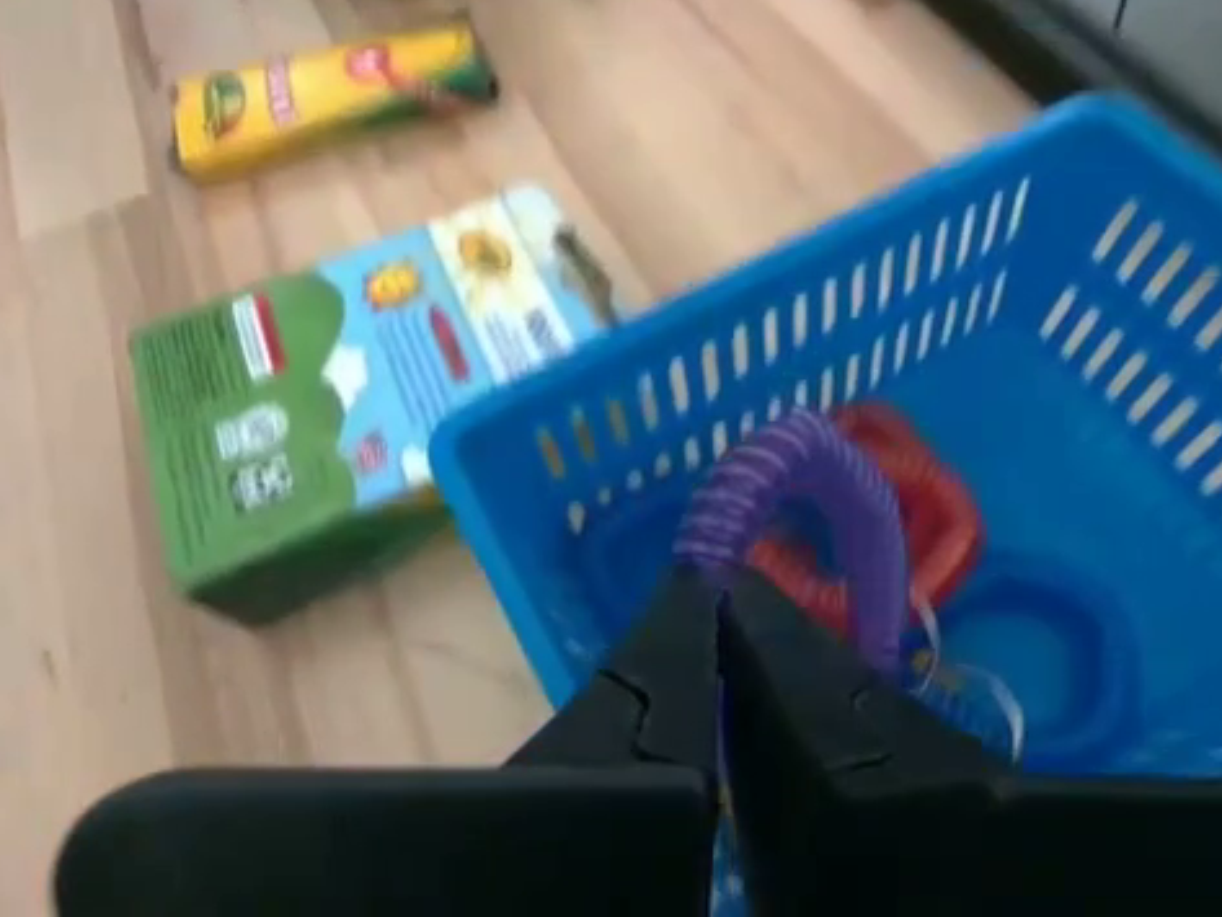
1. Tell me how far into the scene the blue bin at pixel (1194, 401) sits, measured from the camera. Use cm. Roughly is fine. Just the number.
17
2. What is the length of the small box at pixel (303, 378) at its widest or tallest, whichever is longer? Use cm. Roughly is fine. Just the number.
10
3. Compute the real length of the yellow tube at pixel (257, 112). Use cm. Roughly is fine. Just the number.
10
